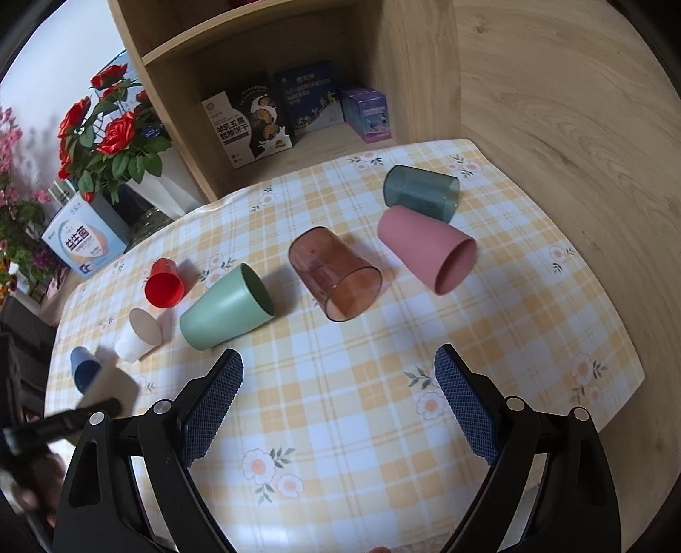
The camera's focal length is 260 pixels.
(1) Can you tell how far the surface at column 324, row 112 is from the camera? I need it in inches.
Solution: Roughly 24.7 in from the viewpoint.
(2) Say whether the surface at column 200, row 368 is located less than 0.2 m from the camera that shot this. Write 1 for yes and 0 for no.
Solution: 0
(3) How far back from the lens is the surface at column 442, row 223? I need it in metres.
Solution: About 0.254 m.
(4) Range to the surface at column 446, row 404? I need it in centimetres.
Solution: Maybe 21.2 cm.
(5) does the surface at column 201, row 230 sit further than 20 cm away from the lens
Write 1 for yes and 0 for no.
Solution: 1
